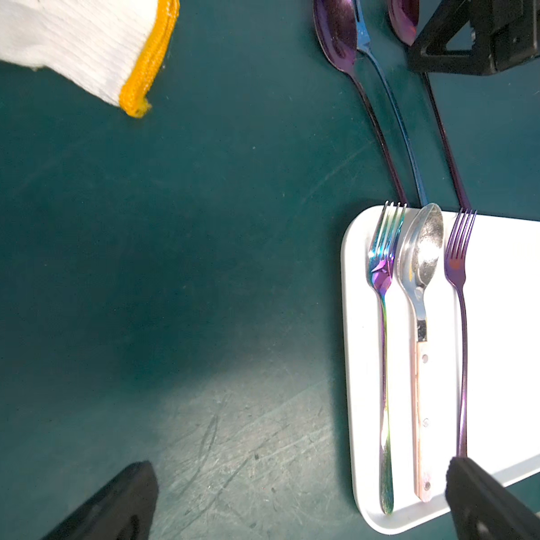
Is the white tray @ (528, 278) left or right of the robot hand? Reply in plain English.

Measured against the claw, the white tray lies right.

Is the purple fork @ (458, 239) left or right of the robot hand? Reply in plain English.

Measured against the claw, the purple fork @ (458, 239) lies right.

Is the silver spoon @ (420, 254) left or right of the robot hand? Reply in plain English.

Measured against the claw, the silver spoon @ (420, 254) lies right.

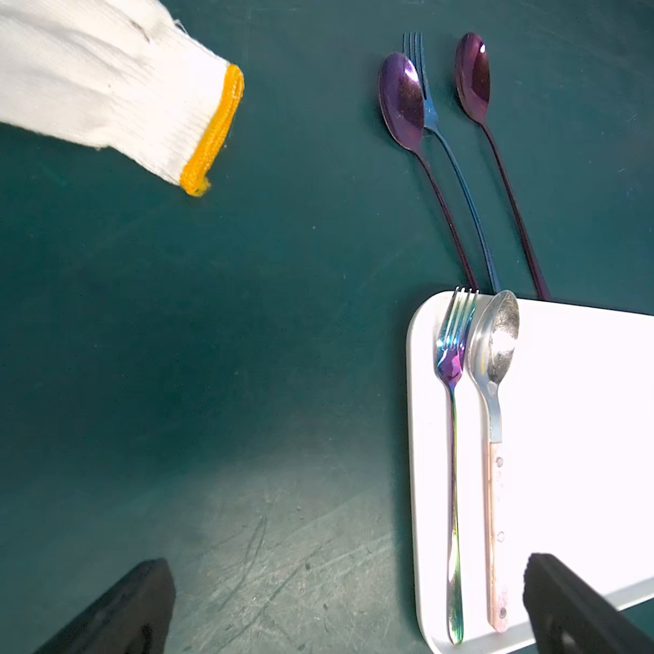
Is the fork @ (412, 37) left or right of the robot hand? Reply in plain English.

Measured against the claw, the fork @ (412, 37) lies right.

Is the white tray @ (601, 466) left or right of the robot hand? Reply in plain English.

Measured against the claw, the white tray lies right.

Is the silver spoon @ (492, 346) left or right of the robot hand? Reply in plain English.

Measured against the claw, the silver spoon @ (492, 346) lies right.

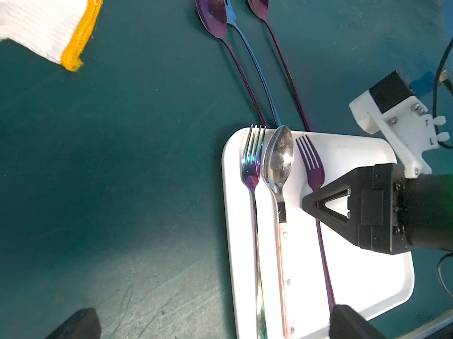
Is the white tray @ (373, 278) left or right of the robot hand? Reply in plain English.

Measured against the claw, the white tray lies right.

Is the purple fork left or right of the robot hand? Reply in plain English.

Measured against the claw, the purple fork lies right.

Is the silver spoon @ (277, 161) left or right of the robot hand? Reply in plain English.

Measured against the claw, the silver spoon @ (277, 161) lies right.

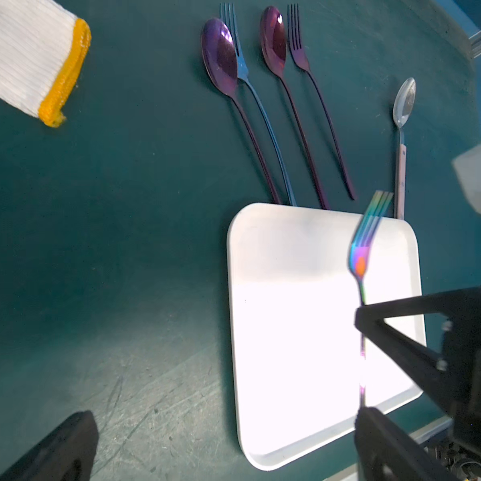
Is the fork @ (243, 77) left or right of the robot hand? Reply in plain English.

Measured against the claw, the fork @ (243, 77) lies right.

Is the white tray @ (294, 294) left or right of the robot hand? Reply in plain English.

Measured against the claw, the white tray lies right.

